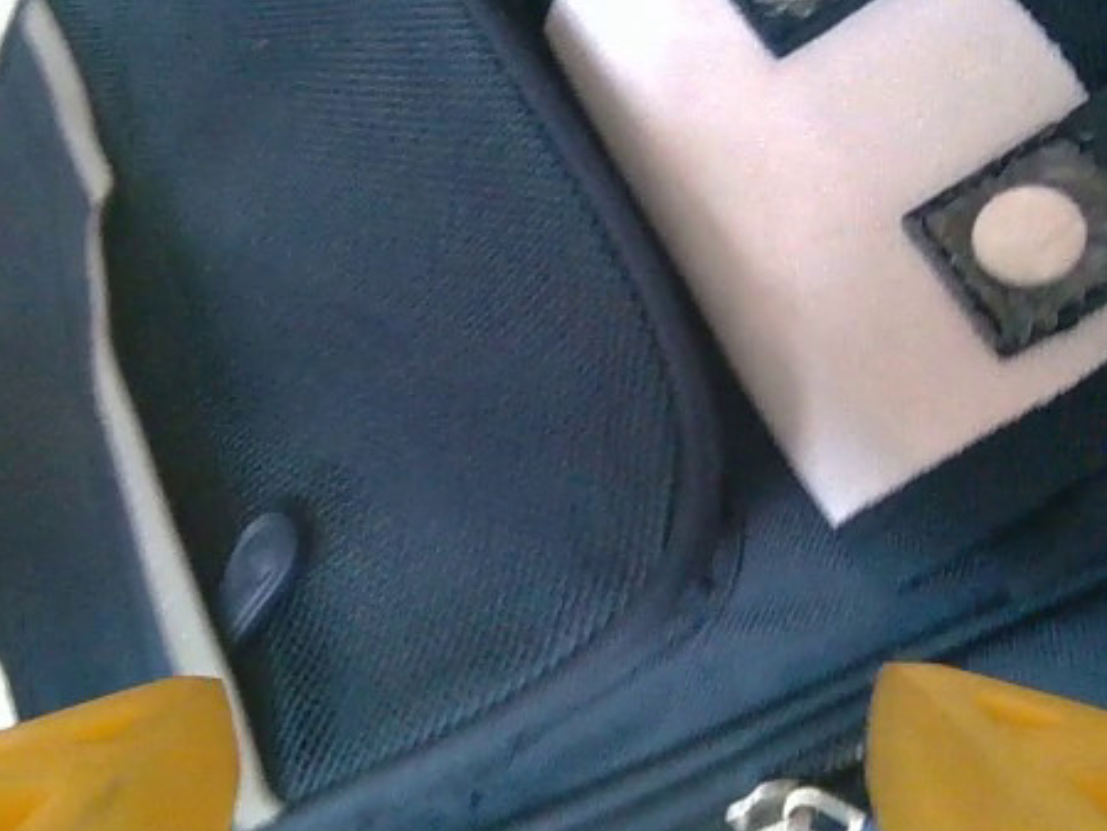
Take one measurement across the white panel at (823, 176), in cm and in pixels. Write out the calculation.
Actual size ~ 6.2 cm
Opposite edges: (677, 260), (1054, 45)
Apparent size = sqrt((1054 - 677)**2 + (260 - 45)**2) = 434 px
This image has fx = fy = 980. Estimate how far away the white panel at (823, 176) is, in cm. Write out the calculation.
Distance = focal length * actual size / apparent size = 980 * 6.2 / 434 = 14.0 cm
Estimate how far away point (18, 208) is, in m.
0.245
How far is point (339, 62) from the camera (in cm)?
19.2
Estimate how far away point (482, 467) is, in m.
0.153
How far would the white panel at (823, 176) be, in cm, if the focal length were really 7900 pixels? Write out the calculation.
Distance = focal length * actual size / apparent size = 7900 * 6.2 / 434 = 112.9 cm
